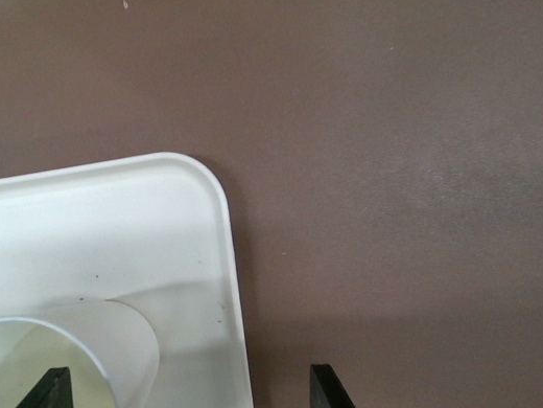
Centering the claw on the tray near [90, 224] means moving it 60 millimeters left and 53 millimeters up.
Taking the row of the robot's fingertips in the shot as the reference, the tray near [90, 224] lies above it.
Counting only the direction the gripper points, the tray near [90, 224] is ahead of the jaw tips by 70 millimeters.
